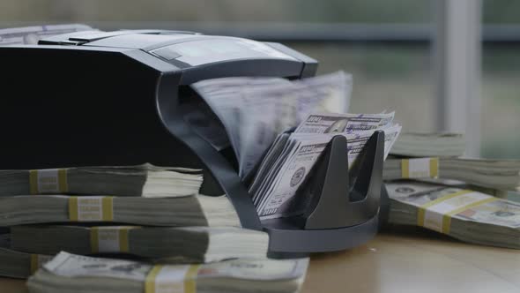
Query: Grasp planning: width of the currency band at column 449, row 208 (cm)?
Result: Approx. 2.9 cm
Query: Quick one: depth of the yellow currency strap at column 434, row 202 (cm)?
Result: Approx. 91.1 cm
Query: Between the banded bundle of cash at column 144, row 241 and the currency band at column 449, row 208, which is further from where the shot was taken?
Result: The currency band
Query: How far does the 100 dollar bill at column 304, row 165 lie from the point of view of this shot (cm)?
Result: Approx. 79.5 cm
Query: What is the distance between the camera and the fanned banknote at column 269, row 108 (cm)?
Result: Approx. 83.7 cm
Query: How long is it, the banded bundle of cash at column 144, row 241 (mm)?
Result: Approx. 169 mm
